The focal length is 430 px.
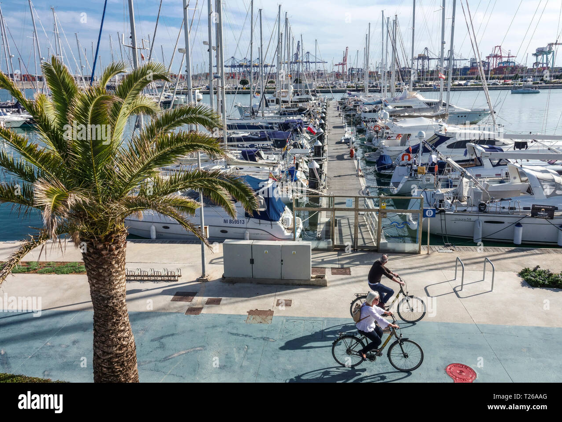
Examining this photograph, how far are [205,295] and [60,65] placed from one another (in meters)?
6.69

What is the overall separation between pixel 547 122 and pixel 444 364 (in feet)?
211

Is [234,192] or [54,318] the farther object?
[54,318]

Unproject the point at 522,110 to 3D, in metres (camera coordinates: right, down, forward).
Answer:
(43.54, -18.12, 76.78)

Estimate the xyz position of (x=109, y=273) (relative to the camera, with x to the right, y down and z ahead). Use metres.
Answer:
(-2.73, 0.99, 6.80)

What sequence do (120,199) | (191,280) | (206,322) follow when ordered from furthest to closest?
(191,280) → (206,322) → (120,199)

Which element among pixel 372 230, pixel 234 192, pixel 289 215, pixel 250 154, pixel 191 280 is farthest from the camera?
pixel 250 154

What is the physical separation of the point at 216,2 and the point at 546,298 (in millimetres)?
17650

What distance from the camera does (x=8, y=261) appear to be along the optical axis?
20.9 ft

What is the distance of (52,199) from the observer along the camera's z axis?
5397 millimetres

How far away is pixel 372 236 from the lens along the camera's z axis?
50.3 feet

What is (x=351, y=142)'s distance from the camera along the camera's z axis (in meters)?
39.9

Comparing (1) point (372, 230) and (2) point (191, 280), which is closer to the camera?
(2) point (191, 280)

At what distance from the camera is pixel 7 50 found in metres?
52.5

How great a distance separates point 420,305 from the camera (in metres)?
10.1

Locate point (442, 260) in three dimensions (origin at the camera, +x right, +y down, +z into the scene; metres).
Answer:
(5.22, 1.59, 13.81)

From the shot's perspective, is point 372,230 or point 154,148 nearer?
point 154,148

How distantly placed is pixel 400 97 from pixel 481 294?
4234 centimetres

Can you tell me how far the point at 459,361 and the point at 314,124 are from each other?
3968cm

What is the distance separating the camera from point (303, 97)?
6411 centimetres

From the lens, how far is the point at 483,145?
79.3 feet

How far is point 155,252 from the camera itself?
15235 millimetres

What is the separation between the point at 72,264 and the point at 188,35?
836cm
